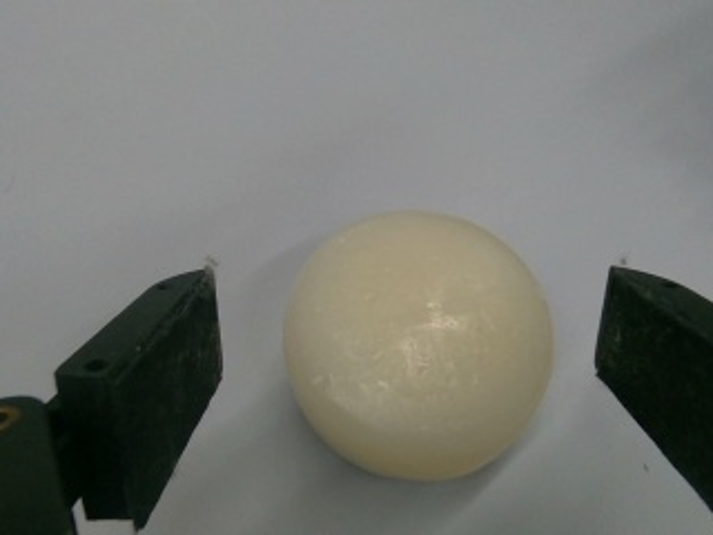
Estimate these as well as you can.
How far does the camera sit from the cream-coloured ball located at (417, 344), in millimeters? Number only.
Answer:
109
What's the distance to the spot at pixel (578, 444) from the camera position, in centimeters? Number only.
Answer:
13.1
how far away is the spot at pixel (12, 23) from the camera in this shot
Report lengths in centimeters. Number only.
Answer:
21.8
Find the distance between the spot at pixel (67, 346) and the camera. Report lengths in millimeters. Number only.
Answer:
141
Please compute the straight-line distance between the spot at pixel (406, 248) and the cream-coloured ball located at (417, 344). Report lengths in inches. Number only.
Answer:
1.0
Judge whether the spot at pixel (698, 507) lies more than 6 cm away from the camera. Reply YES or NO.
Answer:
YES.
